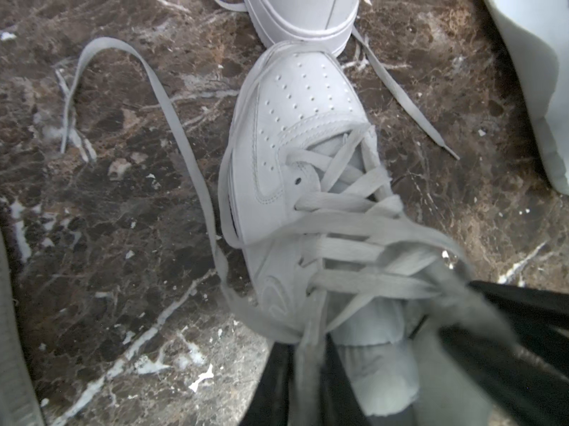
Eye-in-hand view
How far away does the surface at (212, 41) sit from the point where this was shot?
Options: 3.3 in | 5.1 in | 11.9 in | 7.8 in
7.8 in
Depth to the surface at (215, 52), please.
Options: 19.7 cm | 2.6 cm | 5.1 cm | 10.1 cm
19.7 cm
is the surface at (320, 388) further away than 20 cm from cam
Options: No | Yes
No
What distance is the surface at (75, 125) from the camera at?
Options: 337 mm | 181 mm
181 mm
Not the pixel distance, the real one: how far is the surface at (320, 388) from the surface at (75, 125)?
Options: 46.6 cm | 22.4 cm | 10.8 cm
22.4 cm
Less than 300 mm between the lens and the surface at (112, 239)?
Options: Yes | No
Yes
